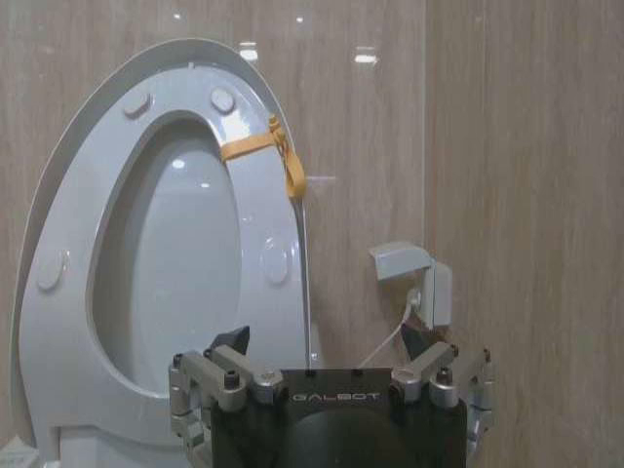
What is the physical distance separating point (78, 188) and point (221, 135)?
0.211 metres

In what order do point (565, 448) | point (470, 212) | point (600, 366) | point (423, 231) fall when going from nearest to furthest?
point (600, 366) < point (565, 448) < point (470, 212) < point (423, 231)

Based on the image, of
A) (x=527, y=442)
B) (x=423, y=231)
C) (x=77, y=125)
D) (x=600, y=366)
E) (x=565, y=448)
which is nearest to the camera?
(x=600, y=366)

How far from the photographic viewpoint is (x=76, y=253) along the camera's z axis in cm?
41.7

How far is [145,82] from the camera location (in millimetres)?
487

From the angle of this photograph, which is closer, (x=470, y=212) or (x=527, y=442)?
(x=527, y=442)

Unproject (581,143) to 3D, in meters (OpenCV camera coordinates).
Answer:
(0.291, -0.076, 0.341)

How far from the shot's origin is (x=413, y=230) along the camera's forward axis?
2.342ft

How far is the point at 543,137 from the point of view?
39.5 centimetres

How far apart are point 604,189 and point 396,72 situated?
497 mm

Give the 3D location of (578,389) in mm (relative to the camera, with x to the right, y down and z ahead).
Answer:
(285, 124, 337)

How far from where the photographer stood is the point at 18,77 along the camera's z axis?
2.402 ft

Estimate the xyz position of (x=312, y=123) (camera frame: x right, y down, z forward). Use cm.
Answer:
(-0.6, -19.5, 72.1)

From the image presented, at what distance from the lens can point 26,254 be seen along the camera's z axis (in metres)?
0.436

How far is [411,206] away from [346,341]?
0.273 m

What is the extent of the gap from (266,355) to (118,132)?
334 millimetres

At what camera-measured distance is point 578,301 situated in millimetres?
339

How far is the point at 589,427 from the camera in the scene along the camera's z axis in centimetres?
32.4

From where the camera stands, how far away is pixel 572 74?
1.168ft

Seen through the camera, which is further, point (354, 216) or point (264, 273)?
point (354, 216)

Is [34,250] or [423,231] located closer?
[34,250]

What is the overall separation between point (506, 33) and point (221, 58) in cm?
44.8

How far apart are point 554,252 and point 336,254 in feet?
1.357
